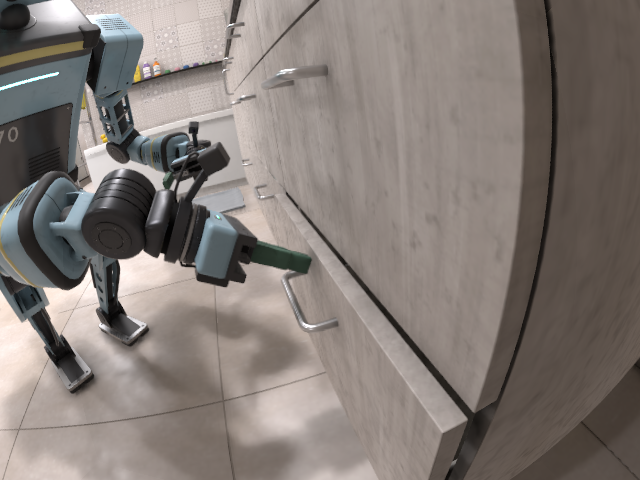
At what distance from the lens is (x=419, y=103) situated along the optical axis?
0.14 metres

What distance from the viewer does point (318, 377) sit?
26.07 inches

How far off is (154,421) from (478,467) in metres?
0.65

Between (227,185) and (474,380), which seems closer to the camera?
(474,380)

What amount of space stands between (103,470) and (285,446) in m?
0.39

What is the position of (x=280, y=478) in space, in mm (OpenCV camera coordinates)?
(-67, 406, 452)

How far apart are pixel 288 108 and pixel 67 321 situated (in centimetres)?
115.6

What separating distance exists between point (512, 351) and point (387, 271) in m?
0.11

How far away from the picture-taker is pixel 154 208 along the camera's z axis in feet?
0.94

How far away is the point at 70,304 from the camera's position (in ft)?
3.44

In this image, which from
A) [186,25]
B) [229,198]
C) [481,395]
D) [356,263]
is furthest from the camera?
[186,25]

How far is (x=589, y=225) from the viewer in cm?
11.9

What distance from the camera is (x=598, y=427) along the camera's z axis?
381 mm

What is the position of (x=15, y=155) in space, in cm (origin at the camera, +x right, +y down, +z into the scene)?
(-65.7, -18.2, 47.2)

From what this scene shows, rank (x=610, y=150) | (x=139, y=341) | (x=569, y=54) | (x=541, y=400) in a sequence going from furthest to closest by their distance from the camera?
(x=139, y=341)
(x=541, y=400)
(x=610, y=150)
(x=569, y=54)

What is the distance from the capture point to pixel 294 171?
46.3cm

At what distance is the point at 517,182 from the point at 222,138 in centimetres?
219.4

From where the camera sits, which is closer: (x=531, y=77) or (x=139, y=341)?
(x=531, y=77)

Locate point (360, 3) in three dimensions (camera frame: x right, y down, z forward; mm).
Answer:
(24, -138, 155)

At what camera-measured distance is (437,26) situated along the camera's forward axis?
107mm

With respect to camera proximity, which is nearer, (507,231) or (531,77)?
(531,77)

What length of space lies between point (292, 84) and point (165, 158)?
0.59m

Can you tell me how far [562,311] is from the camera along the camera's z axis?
0.454ft
